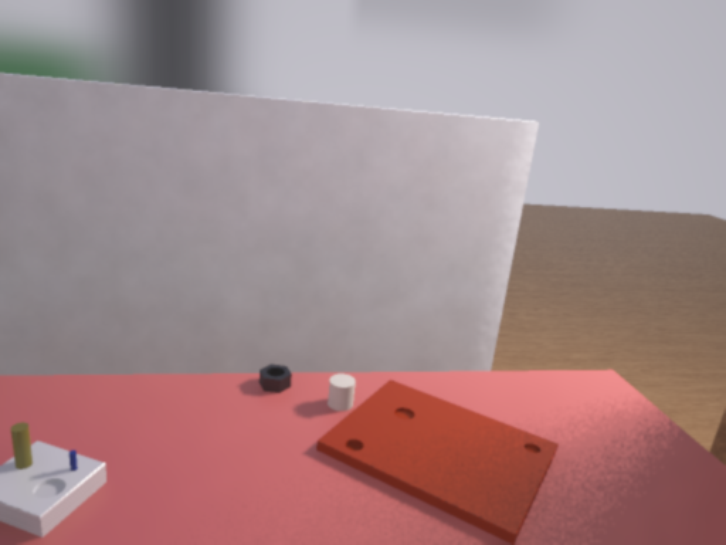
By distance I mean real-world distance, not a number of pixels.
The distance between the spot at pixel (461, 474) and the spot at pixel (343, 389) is 151 mm.
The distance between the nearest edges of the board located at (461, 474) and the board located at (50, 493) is 182 mm.
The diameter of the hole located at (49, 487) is 22 mm.
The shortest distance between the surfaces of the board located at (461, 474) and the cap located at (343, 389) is 11 mm.
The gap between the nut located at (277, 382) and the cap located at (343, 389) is 49 mm.
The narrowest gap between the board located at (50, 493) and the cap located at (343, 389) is 226 mm.
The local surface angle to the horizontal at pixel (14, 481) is 0 deg.
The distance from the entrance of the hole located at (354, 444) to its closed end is 7 mm.
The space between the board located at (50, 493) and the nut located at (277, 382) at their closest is 190 mm.
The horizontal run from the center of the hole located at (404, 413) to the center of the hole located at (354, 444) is 79 mm.
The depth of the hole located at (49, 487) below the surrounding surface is 4 mm.
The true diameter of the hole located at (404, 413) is 22 mm.
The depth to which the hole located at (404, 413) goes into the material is 5 mm.
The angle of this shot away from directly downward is 71 deg.
